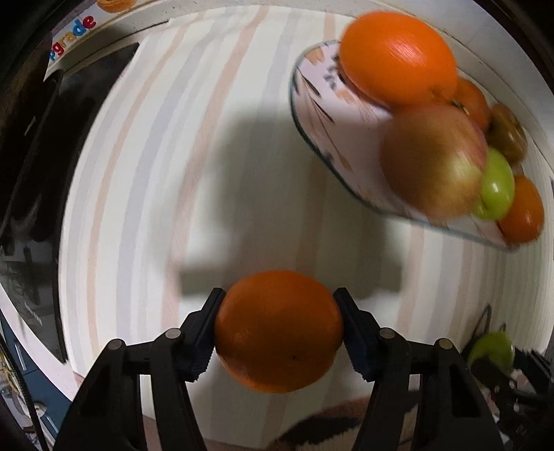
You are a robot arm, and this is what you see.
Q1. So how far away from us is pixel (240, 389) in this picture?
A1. 11.8 cm

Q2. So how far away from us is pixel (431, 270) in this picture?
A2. 12.5 cm

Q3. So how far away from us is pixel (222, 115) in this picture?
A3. 13.4 cm

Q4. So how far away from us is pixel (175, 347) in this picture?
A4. 6.4 cm

